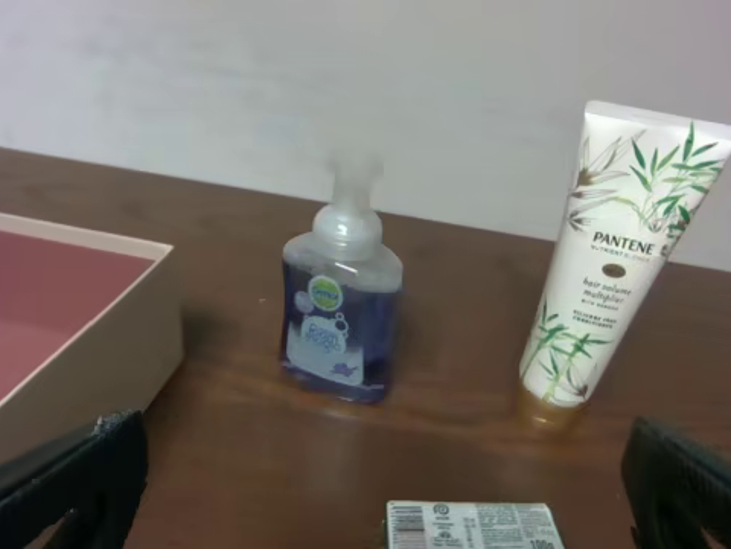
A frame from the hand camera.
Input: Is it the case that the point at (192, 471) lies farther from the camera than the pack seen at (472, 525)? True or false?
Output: true
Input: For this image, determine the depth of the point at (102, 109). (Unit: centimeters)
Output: roughly 61.2 cm
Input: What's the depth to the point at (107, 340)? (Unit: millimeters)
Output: roughly 254 mm
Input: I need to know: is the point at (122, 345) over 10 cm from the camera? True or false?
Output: true
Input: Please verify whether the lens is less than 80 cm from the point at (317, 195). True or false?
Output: true
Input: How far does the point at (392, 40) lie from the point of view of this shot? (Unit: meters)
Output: roughly 0.518 m
